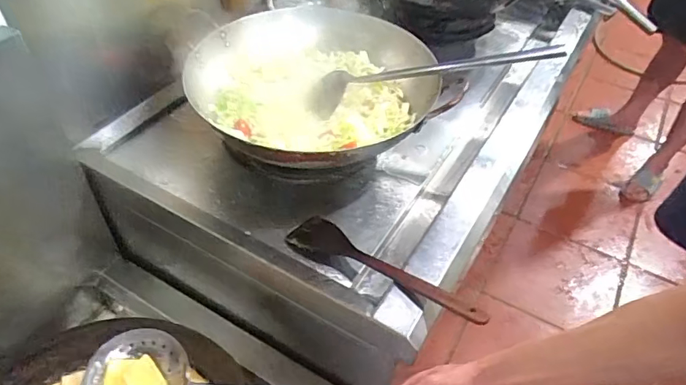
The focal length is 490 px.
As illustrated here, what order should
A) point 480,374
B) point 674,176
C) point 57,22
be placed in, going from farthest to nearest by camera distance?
point 674,176 > point 57,22 > point 480,374

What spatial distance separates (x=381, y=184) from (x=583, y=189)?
1.565m

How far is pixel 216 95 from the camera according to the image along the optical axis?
3.325 ft

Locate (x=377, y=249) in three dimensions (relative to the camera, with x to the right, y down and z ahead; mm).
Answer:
(62, 102, 878)

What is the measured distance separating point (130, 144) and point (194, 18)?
30.8 centimetres

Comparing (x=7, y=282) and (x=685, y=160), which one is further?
(x=685, y=160)

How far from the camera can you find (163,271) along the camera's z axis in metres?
1.044

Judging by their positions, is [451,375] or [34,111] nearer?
[451,375]

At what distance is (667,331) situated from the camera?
44.2 centimetres

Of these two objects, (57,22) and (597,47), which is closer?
(57,22)

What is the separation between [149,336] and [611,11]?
154.5 centimetres

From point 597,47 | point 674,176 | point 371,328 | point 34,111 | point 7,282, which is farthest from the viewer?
point 597,47

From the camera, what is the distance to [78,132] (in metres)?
0.975

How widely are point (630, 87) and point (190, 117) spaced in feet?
7.425

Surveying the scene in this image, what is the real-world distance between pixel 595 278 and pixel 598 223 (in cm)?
27.8

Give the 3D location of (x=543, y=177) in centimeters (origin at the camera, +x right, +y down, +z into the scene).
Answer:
(89.1, -6.6, 224.3)

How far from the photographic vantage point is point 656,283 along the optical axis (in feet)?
5.922

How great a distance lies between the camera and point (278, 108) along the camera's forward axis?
3.380ft

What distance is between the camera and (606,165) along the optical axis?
2.321m

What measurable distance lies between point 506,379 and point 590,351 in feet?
0.308

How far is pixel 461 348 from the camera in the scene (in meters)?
1.557

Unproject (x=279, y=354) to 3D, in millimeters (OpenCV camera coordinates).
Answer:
(-125, 318, 953)

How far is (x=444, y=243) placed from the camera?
83.2 cm
